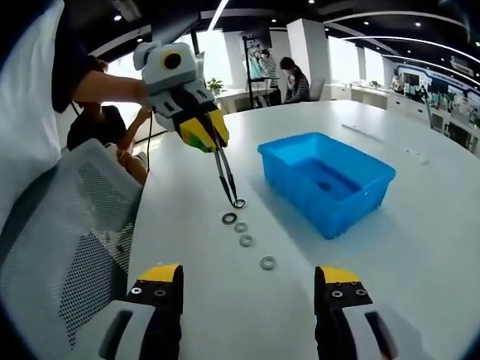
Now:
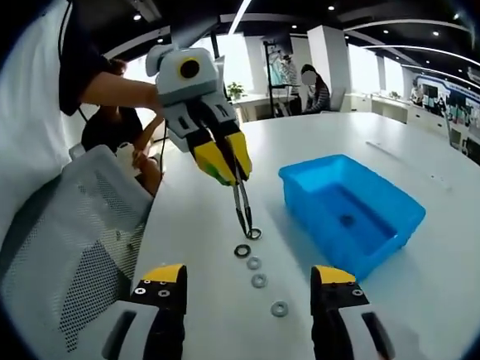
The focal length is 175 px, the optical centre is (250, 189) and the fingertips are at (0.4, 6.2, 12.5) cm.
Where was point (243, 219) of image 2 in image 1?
[227, 187]
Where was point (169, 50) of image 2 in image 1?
[153, 47]
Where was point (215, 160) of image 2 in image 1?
[197, 131]
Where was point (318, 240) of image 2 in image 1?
[297, 204]
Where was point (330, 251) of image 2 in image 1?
[309, 210]
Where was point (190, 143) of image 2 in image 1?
[176, 122]
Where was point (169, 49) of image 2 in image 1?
[153, 45]
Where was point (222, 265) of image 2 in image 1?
[210, 234]
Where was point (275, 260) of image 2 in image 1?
[260, 223]
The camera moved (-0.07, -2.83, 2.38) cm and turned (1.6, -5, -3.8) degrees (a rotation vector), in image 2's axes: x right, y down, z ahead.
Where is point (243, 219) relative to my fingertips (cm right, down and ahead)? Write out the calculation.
In image 1: (227, 187)
Lens distortion: small
Without the rotation = (227, 187) rotated by (-1.6, 5, 3.8) degrees = (242, 191)
Shift in y = 191 - 219 = -28 px
Pixels from centre = 191 - 189 = 2 px
Depth = (focal length · move down - pixels from centre · move ahead) / shift = (175 · (-2.83) - 2 · 2.38) / (-28) = (-495.25 - 4.76) / (-28) = -500.01 / (-28) = 17.9 cm
Right of the camera = (x - centre x) · depth / focal length = (243 - 250) · 17.9 / 175 = -0.7 cm
Down from the camera = (y - centre y) · depth / focal length = (219 - 189) · 17.9 / 175 = 3.1 cm
Offset = (right, down, depth) - fingertips = (-0.7, 3.1, 17.9) - (0.4, 6.2, 12.5) = (-1.1, -3.1, 5.4) cm
Would the fingertips close on that exact spot? no
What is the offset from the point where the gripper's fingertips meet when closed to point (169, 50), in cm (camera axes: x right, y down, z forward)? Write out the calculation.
In image 1: (153, 47)
Lens distortion: too large to triangulate
Depth by eye ≈ 14.4 cm
Right of the camera ≈ -9.8 cm
Down from the camera ≈ -16.7 cm
Offset = (right, down, depth) - fingertips = (-9.8, -16.7, 14.4) - (0.4, 6.2, 12.5) = (-10.2, -22.9, 1.9) cm
Would the fingertips close on that exact spot? no
